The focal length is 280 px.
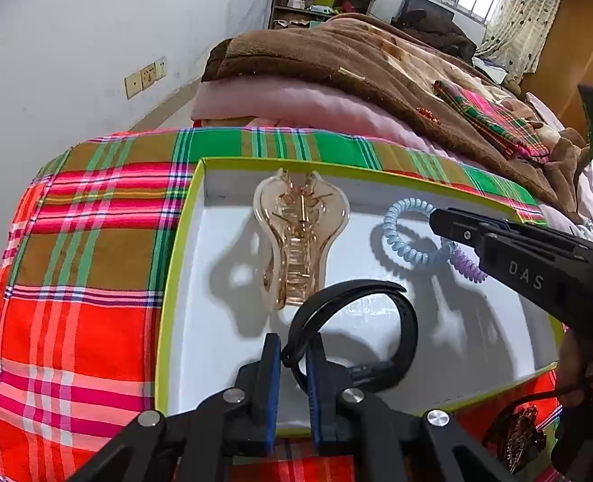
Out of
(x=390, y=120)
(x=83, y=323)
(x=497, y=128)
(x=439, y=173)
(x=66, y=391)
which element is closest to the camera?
(x=66, y=391)

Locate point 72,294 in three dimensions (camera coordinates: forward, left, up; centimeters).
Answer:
(12.5, 13.5, -2.8)

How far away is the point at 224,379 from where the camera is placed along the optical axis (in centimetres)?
12.1

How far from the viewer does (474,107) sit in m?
0.543

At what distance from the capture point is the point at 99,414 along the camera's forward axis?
0.092 meters

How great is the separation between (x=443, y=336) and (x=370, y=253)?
0.074 metres

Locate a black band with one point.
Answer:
[404, 321]

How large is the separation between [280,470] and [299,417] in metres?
0.030

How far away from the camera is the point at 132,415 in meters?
0.099

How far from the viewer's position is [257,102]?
1.190 ft

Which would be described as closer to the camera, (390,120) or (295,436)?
(295,436)

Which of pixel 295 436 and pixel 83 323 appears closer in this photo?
pixel 295 436

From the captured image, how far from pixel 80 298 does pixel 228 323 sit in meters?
0.094

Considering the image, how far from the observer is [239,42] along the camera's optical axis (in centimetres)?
35.5

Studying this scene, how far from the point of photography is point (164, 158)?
0.202 meters

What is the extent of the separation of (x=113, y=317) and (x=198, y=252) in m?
0.065

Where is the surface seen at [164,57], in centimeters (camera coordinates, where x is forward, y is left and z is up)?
(87.8, 53.8, 78.5)

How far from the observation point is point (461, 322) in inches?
6.39
